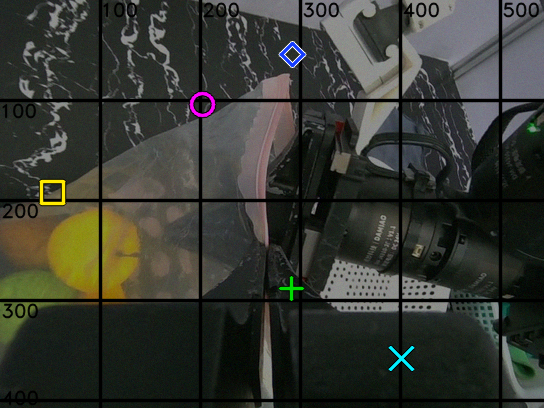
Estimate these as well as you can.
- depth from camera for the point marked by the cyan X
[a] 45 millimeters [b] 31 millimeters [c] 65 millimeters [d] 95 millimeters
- b
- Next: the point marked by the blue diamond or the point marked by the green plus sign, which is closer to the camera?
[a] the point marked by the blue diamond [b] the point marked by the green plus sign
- b
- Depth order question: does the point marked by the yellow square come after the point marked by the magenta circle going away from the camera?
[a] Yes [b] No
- b
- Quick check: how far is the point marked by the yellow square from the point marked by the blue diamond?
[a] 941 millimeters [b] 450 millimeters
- b
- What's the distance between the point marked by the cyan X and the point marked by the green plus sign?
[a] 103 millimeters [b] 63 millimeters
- b
